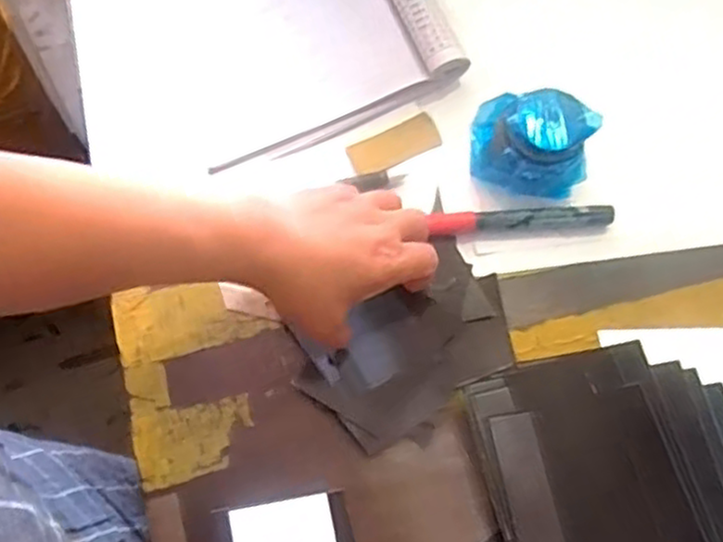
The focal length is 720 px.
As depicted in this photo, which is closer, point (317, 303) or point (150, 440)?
point (317, 303)

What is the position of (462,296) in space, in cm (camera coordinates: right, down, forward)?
(7.0, 2.0, 52.5)

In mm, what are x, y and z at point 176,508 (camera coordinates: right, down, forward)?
(-122, 157, 456)

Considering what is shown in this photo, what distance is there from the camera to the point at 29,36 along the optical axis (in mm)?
636

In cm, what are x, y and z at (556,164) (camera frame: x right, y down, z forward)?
(13.3, -7.1, 52.8)

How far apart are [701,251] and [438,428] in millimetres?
237

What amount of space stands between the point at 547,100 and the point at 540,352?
17.3cm

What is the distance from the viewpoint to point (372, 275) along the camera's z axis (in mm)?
435

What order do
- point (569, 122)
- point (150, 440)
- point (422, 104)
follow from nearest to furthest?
point (150, 440) < point (569, 122) < point (422, 104)

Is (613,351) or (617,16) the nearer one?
(613,351)

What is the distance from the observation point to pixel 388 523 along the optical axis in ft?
1.529

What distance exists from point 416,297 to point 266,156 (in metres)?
0.159

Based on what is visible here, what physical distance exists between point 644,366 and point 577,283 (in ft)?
0.252

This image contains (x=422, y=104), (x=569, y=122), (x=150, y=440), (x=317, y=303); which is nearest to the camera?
(x=317, y=303)

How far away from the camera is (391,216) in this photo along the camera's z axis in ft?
1.530

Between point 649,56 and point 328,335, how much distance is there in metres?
0.357

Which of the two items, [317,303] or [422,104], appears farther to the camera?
[422,104]

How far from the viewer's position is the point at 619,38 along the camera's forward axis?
0.616m

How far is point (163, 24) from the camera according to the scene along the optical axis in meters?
0.607

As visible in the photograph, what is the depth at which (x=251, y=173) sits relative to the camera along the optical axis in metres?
0.553

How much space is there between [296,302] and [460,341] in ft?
0.465

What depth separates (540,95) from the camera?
526 mm

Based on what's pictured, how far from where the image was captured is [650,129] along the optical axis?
0.587 metres
